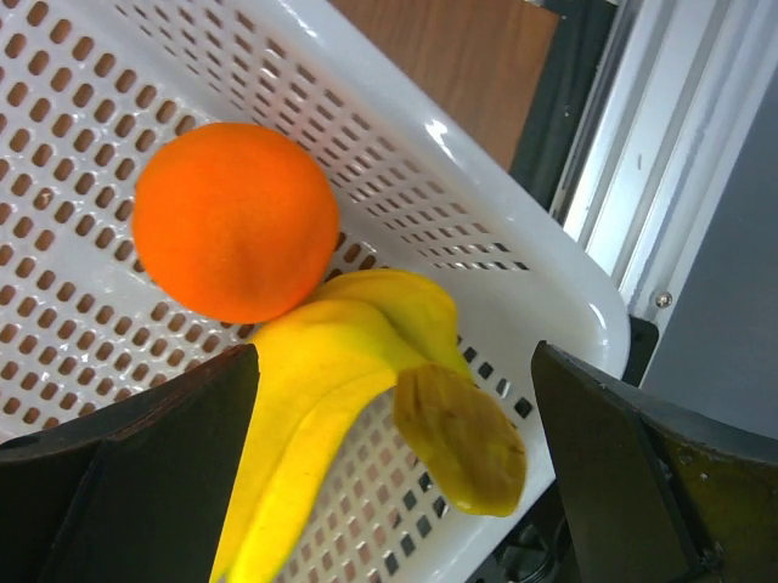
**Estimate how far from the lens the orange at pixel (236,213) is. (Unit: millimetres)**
Close to 157 millimetres.

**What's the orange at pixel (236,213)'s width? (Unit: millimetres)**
Maybe 72 millimetres.

